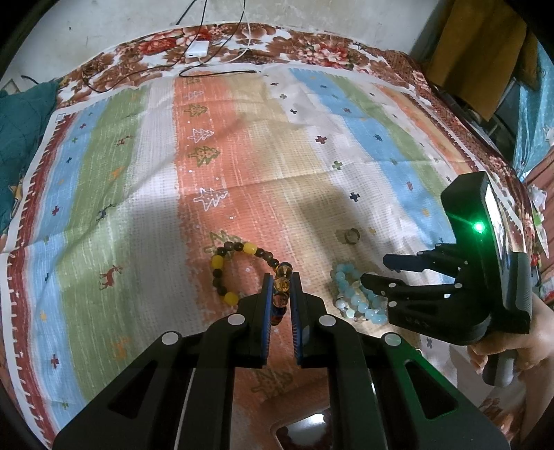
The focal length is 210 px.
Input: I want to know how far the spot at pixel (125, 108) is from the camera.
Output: 30.6 cm
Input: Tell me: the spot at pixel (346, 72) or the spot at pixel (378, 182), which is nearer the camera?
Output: The spot at pixel (378, 182)
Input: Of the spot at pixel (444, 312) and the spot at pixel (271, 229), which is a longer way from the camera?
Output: The spot at pixel (271, 229)
